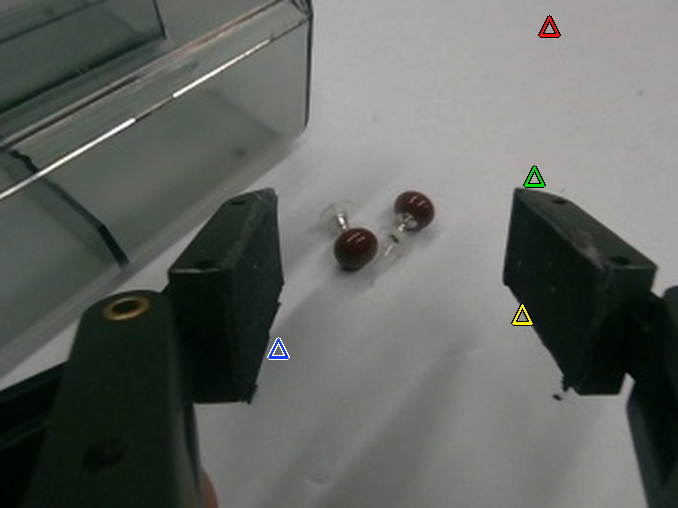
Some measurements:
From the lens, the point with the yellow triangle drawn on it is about 11.6 cm away.
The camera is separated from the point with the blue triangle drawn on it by 10.8 cm.
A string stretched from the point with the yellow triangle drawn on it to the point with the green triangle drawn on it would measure 4.8 cm.
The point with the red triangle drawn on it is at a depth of 18.1 cm.
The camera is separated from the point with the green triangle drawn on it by 13.9 cm.
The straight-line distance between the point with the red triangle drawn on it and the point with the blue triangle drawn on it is 16.9 cm.
